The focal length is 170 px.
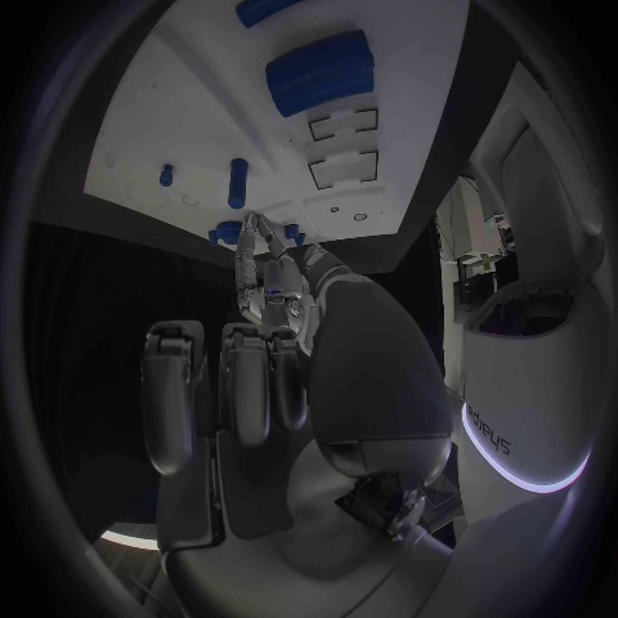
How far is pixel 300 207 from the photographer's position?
0.25 metres

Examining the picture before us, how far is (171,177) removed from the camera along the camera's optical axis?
0.12 meters

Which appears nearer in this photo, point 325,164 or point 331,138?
point 331,138

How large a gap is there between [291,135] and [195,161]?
0.310 ft

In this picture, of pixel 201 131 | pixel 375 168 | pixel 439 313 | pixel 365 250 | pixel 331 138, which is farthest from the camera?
pixel 439 313

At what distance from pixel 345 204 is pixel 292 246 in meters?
0.20

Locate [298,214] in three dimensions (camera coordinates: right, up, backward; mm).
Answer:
(-10, 122, -268)

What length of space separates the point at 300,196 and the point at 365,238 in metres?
0.22

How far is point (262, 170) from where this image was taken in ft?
0.51

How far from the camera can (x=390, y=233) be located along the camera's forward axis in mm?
346

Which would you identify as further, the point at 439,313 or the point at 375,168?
the point at 439,313

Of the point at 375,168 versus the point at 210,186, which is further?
the point at 210,186

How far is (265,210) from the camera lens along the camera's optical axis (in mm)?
253

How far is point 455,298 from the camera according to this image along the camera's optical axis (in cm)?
142.4

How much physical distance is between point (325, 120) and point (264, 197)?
0.14 meters

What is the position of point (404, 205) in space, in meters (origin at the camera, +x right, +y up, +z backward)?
(0.162, 0.133, -0.234)

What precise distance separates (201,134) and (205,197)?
10.7cm

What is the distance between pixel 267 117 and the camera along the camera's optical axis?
4.34 inches

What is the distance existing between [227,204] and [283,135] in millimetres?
128

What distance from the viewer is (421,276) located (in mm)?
1316

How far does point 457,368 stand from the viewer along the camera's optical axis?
6.746 ft

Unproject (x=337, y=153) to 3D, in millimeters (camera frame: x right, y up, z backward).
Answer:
(31, 114, -135)

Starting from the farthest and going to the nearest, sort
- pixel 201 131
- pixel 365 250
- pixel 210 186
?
pixel 365 250
pixel 210 186
pixel 201 131
